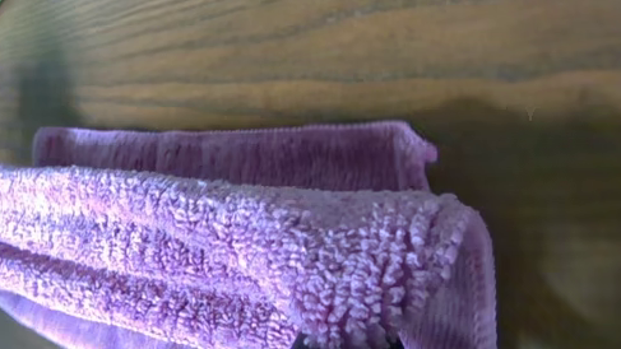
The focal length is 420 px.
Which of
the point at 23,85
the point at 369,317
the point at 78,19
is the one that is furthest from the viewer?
the point at 23,85

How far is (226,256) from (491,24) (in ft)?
0.342

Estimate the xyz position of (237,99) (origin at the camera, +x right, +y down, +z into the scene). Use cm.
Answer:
(-3.1, -3.2, 18.2)

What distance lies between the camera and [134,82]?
23.4cm

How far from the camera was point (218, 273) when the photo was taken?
5.04 inches

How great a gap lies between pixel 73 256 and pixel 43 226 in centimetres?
2.3

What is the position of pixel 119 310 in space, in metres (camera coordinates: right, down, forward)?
(-0.070, 0.050, 0.157)

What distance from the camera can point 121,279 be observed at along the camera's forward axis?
157mm

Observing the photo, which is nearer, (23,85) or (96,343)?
(96,343)

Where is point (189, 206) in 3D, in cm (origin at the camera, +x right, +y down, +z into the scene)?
(-3.6, 1.0, 12.8)

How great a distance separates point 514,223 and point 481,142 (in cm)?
2.5

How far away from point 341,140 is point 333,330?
78mm

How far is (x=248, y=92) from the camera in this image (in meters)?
0.179

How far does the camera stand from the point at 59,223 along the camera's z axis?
6.99 inches

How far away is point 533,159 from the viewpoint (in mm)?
109

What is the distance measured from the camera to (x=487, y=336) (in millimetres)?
106

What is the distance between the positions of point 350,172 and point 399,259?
56 millimetres

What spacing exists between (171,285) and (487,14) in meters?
0.135

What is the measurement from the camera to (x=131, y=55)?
0.781 ft

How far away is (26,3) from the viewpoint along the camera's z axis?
0.345 meters

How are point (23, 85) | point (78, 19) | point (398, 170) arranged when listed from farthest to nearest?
point (23, 85) > point (78, 19) > point (398, 170)

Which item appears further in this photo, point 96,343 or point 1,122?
point 1,122

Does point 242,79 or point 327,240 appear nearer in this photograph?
point 327,240
